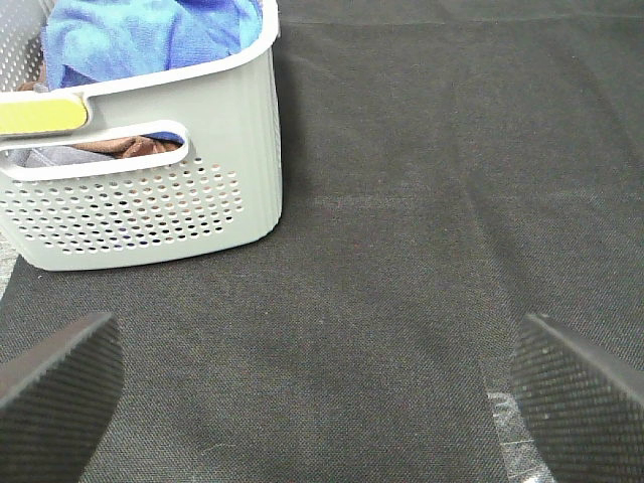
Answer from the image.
Q1. How far does the arm still need to advance before the fingertips are even with the basket near (172, 192)? (Unit: centimetres) Just the number.
A1. 25.2

Q2. Determine how far the end effector tips are from the brown cloth near (132, 146). (Unit: centimetres) Just the number.
A2. 27.8

Q3. lateral delta fingertips to the basket near (172, 192)
(Unit: centimetres) Just the number. Count right as positive.
A3. -10.6

